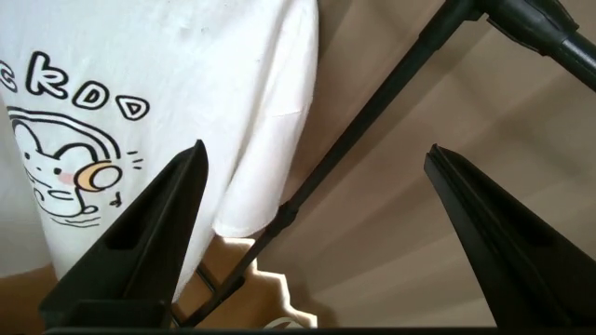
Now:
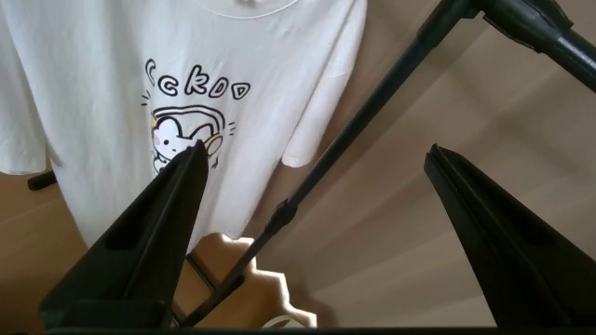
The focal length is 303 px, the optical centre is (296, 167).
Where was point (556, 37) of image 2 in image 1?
[561, 40]
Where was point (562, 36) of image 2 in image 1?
[567, 39]
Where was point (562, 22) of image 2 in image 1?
[567, 25]
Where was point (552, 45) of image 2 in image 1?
[557, 48]
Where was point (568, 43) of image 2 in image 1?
[574, 46]
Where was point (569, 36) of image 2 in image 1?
[575, 39]
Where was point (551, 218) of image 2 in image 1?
[554, 221]
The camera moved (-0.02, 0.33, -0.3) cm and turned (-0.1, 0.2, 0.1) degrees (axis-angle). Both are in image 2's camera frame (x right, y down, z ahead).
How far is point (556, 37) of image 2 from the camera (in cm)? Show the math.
In image 1: (561, 40)
Lens distortion: small
With the camera's turn undone = (561, 40) rotated by (0.1, -0.2, -0.1) degrees = (559, 39)
Parallax in x = 559 - 556 = 3 px, too small to triangulate
Depth by eye ≈ 21.2 cm
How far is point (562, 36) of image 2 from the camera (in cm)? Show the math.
In image 1: (567, 39)
Lens distortion: small
With the camera's turn undone = (567, 39) rotated by (0.1, -0.2, -0.1) degrees = (565, 38)
Parallax in x = 565 - 562 = 3 px, too small to triangulate
Depth by eye ≈ 21.0 cm
